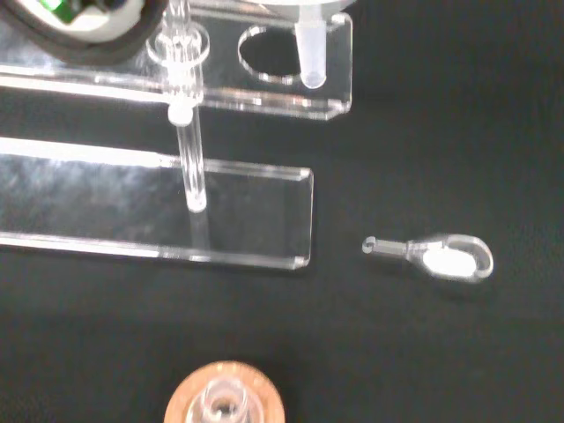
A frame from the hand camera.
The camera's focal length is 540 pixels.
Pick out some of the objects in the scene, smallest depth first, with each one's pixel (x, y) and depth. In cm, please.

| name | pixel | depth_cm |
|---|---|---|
| clear glass tube | [189, 137] | 37.4 |
| clear acrylic rack | [54, 195] | 46.0 |

